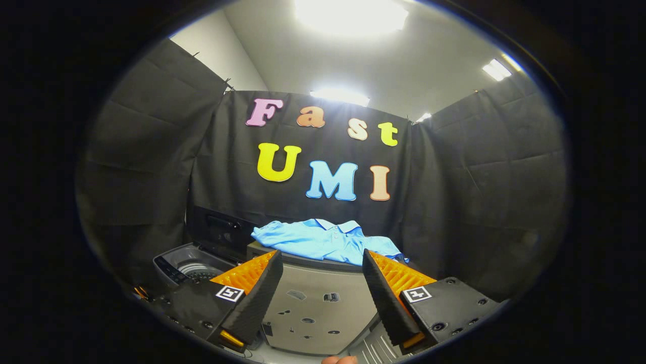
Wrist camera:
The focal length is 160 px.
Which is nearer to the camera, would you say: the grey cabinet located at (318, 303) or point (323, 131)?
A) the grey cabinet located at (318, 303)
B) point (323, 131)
A)
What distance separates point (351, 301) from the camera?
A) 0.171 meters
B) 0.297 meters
B)
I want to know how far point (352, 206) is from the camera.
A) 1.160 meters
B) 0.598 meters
A)
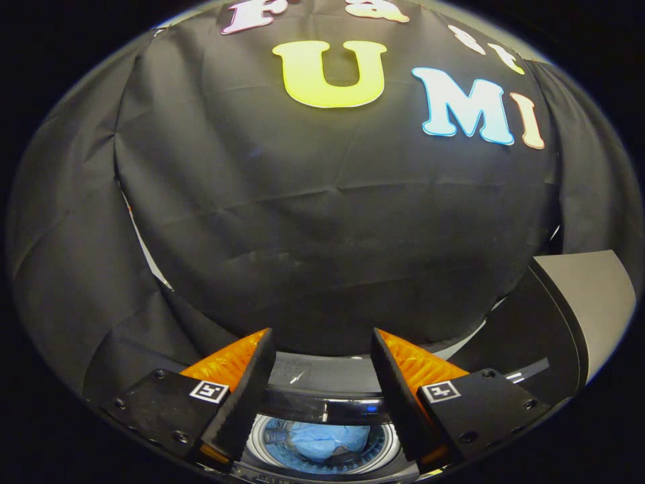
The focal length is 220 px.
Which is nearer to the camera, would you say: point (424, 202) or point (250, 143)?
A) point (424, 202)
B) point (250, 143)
B)
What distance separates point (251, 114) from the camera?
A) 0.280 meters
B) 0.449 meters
B)
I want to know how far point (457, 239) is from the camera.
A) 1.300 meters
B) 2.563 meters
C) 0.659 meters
C)
